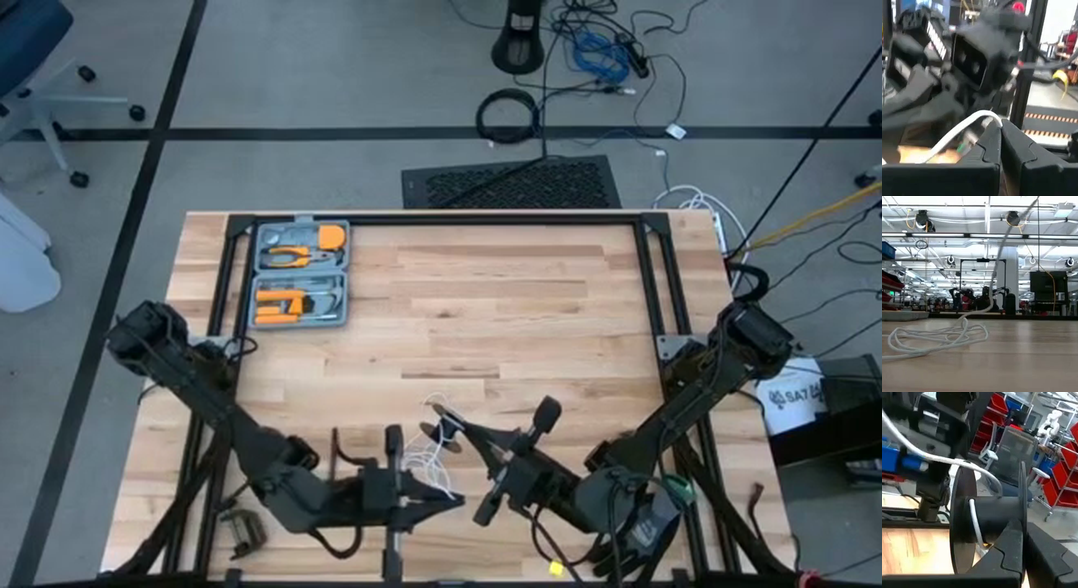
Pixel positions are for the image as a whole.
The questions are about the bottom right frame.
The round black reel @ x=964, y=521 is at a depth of 0.4 ft.
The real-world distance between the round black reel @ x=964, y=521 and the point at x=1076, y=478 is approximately 11.5 ft.
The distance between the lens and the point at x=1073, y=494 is 11.2 ft.
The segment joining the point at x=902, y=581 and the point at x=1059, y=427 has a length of 12.3 ft.
